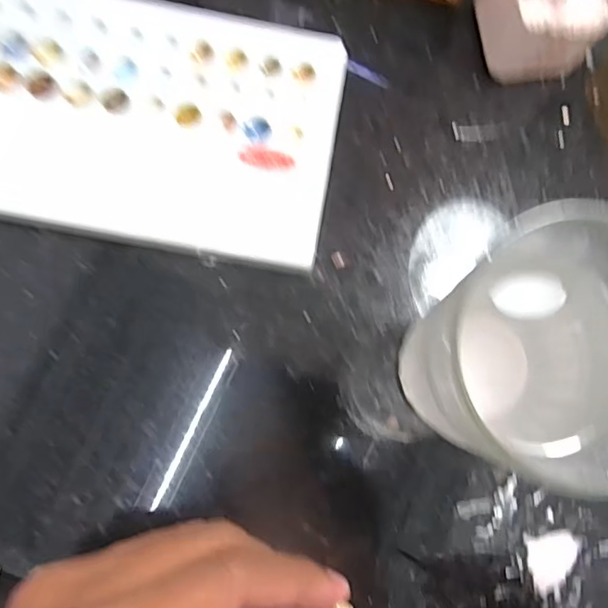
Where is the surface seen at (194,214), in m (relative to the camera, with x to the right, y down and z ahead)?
(-0.042, -0.034, 0.211)

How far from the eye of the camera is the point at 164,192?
8.33 inches

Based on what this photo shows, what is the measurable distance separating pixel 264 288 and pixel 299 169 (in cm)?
4.8

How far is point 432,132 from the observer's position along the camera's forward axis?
0.751 feet

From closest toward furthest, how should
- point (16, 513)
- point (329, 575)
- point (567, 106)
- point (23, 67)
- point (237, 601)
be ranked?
point (237, 601), point (329, 575), point (16, 513), point (23, 67), point (567, 106)

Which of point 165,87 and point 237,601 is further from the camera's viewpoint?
point 165,87

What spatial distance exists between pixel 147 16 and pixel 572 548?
10.59 inches

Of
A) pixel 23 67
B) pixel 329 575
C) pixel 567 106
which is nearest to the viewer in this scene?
pixel 329 575

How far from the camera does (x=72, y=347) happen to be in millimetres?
203

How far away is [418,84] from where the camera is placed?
23.3cm

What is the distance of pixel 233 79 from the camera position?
0.217 m

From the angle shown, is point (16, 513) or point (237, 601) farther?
point (16, 513)

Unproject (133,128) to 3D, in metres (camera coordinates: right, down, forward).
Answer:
(-0.066, -0.066, 0.212)

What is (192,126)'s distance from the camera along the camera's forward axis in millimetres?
213

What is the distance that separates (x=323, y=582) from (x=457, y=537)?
6.6cm

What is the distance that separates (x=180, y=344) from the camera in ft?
0.679

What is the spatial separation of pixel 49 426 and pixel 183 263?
79 mm

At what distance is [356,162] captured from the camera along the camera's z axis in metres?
0.226

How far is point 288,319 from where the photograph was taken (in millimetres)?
211

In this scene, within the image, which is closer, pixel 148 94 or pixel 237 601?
pixel 237 601

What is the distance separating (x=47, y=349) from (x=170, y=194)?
0.075 m

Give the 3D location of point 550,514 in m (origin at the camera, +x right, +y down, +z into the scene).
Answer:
(0.099, 0.085, 0.203)

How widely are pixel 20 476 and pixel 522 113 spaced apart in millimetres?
251
